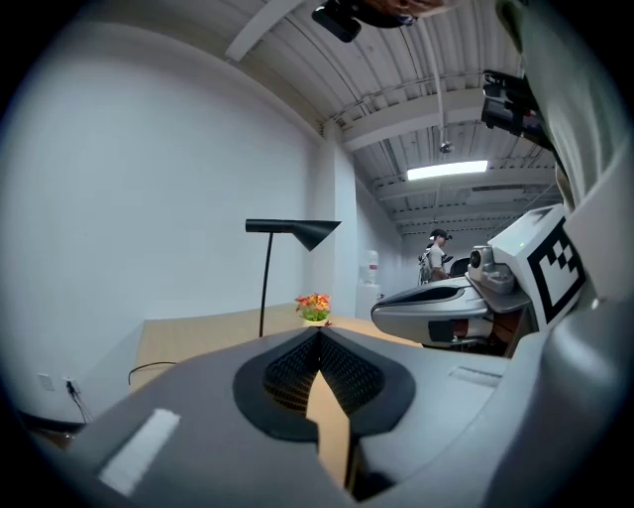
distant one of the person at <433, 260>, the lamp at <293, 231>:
The person
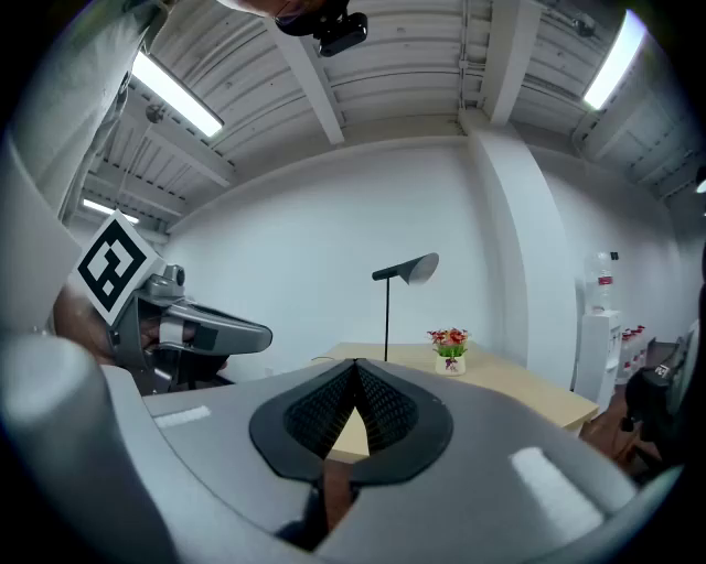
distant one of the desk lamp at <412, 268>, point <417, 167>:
Point <417, 167>
